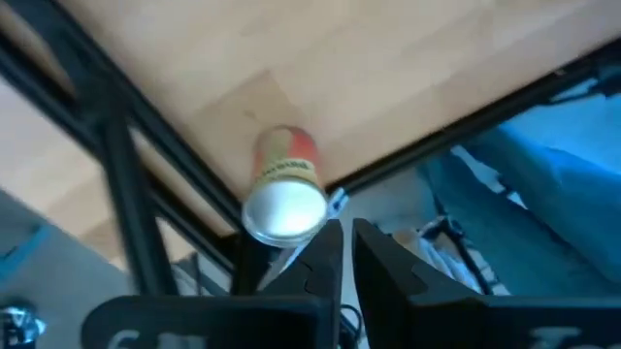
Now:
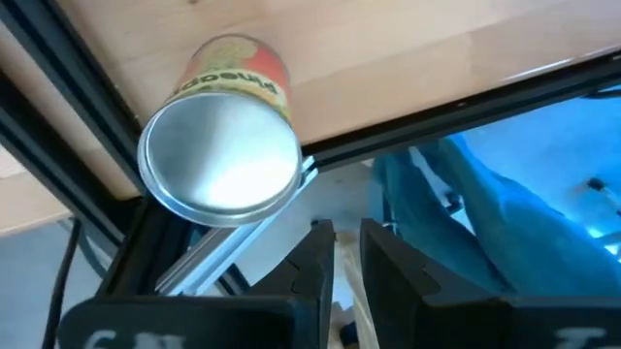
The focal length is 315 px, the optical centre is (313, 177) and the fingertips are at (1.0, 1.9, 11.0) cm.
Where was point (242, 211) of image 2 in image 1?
[298, 236]
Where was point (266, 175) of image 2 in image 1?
[307, 215]
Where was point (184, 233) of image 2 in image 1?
[267, 254]
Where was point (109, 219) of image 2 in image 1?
[220, 253]
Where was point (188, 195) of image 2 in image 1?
[269, 232]
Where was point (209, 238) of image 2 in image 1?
[282, 256]
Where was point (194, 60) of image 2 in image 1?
[259, 153]
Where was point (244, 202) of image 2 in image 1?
[298, 231]
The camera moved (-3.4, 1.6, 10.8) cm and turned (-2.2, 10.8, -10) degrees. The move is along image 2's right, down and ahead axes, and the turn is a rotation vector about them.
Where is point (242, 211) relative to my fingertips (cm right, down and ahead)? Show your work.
Match in image 1: (298, 236)
Lens distortion: small, but the shift is too small to rely on once the turn is undone
Depth ≈ 15.4 cm
Right of the camera = (x - centre x) · depth / focal length = (242 - 313) · 15.4 / 315 = -3.5 cm
Down from the camera = (y - centre y) · depth / focal length = (211 - 177) · 15.4 / 315 = 1.7 cm
From the fingertips = (right, down, depth) - fingertips = (-3.5, 1.7, 15.4) - (1.0, 1.9, 11.0) = (-4.5, -0.2, 4.4) cm
Is that point where the fingertips would close? no
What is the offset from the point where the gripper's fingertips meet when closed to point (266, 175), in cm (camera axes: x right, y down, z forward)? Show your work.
Match in image 1: (307, 215)
Lens distortion: small, but the shift is too small to rely on once the turn is undone
Depth ≈ 14.3 cm
Right of the camera = (x - centre x) · depth / focal length = (266 - 313) · 14.3 / 315 = -2.1 cm
Down from the camera = (y - centre y) · depth / focal length = (175 - 177) · 14.3 / 315 = -0.1 cm
From the fingertips = (right, down, depth) - fingertips = (-2.1, -0.1, 14.3) - (1.0, 1.9, 11.0) = (-3.1, -2.0, 3.3) cm
Is that point where the fingertips would close? no
